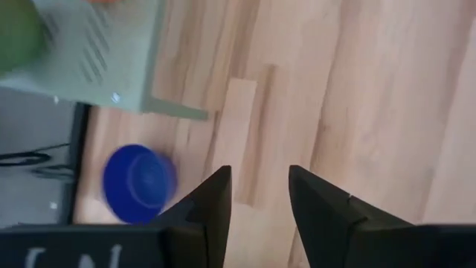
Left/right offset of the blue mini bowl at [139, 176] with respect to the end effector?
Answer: Laterally, the blue mini bowl at [139, 176] lies away from the gripper tips by 17.7 cm left.
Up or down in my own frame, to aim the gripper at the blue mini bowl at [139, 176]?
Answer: In the gripper frame, the vertical direction toward the blue mini bowl at [139, 176] is down.
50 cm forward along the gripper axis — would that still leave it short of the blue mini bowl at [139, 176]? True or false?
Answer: false
